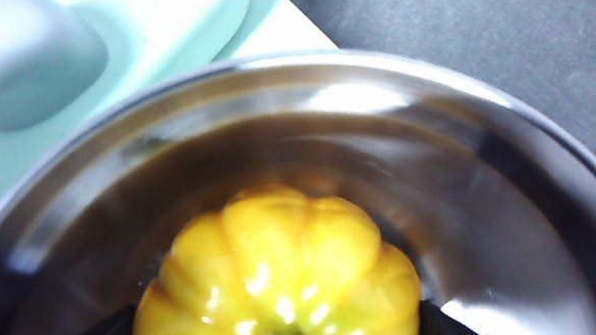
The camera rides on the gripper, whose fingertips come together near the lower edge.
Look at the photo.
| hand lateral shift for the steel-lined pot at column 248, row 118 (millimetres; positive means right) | -7 |
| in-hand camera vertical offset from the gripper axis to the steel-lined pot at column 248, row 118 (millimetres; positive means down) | -54 |
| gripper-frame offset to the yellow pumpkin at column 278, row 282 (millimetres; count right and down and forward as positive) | -1, -21, -16 |
